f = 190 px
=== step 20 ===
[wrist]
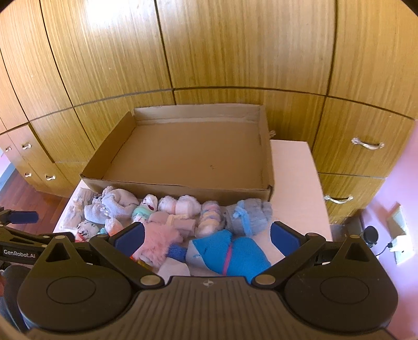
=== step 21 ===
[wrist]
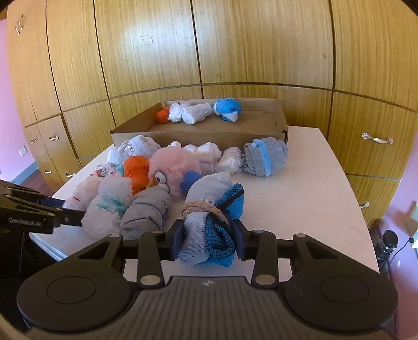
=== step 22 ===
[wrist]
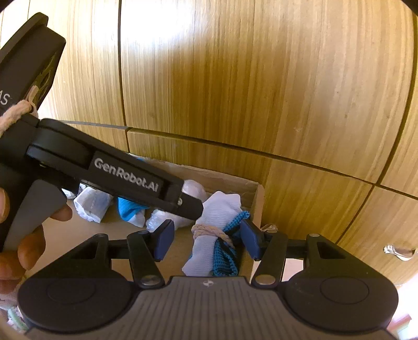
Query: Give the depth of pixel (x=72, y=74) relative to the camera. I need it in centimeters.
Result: 22.8 cm
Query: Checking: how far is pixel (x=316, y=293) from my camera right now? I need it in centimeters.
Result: 4.5 cm
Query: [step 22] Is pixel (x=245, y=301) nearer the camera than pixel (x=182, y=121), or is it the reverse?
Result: pixel (x=245, y=301)
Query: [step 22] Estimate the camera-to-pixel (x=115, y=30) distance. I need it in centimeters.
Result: 17.3 cm
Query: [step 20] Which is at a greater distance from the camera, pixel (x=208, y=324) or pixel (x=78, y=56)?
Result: pixel (x=78, y=56)
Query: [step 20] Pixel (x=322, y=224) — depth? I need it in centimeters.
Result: 28.0 cm
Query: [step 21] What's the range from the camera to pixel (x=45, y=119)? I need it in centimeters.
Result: 74.7 cm
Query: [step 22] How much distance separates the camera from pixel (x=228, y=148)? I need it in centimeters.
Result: 22.4 cm
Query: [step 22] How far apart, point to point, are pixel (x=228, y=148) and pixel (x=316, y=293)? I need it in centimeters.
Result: 19.2 cm
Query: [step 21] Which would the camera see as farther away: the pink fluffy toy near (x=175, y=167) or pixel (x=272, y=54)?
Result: pixel (x=272, y=54)
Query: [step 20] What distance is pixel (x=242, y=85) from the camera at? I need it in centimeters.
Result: 43.1 cm
